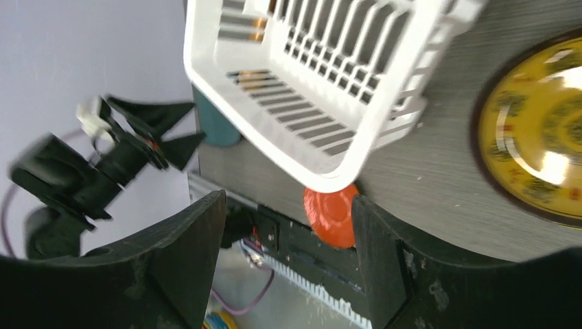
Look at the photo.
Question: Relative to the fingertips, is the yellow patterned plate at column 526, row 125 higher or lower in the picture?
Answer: higher

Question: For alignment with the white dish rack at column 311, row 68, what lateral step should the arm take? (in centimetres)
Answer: 2.9 cm to the right

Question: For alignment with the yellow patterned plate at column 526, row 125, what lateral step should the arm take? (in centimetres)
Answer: 20.2 cm to the right

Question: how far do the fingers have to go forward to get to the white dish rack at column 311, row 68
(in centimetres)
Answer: 29.2 cm

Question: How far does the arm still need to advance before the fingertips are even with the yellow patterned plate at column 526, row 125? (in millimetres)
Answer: 104 mm

